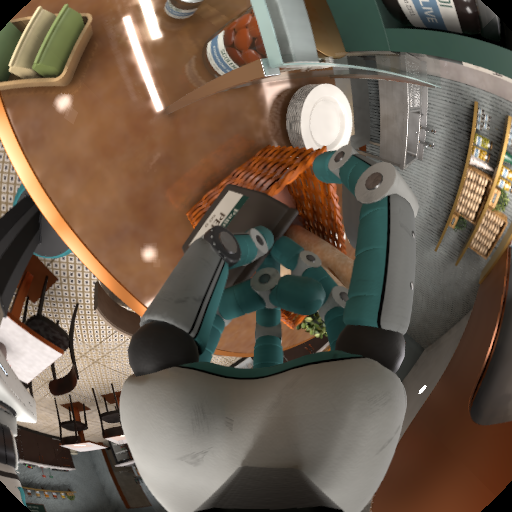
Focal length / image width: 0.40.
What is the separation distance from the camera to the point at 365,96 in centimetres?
167.8

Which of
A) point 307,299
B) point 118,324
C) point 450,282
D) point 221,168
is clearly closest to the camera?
point 307,299

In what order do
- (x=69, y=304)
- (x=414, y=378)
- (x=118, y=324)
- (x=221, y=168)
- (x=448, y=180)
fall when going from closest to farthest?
(x=221, y=168)
(x=118, y=324)
(x=69, y=304)
(x=448, y=180)
(x=414, y=378)

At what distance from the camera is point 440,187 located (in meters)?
1.646

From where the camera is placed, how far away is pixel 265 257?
0.140 metres

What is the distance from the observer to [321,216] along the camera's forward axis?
50.6 cm

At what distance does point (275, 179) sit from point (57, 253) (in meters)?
1.438

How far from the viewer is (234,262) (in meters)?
0.081

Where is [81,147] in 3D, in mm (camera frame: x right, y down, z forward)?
(-290, -181, 219)

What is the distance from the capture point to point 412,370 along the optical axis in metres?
2.774

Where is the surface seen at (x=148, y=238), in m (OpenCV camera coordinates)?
(-0.223, -0.036, 0.386)

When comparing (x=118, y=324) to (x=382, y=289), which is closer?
(x=382, y=289)

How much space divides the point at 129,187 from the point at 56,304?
74.56 inches

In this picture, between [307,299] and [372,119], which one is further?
[372,119]

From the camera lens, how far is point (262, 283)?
0.102 m

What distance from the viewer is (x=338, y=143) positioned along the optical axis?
463mm

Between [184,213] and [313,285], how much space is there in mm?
376

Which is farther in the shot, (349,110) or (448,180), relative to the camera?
(448,180)

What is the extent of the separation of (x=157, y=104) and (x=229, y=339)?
78.5cm

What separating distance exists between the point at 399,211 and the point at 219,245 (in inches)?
2.46

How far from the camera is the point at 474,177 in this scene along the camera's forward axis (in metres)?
1.078

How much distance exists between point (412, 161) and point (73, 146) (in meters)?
2.626

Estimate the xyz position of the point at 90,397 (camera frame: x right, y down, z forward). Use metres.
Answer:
(-2.593, 2.217, 1.909)
